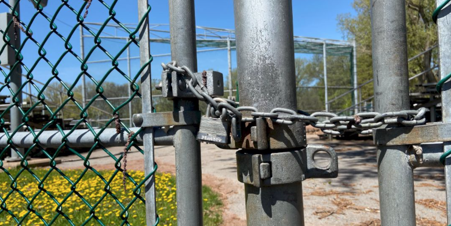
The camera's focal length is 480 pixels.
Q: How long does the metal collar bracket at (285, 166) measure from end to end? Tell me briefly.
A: About 14.6 centimeters.
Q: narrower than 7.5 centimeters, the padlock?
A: yes
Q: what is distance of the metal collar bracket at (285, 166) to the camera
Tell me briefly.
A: Roughly 69.6 centimeters from the viewpoint.
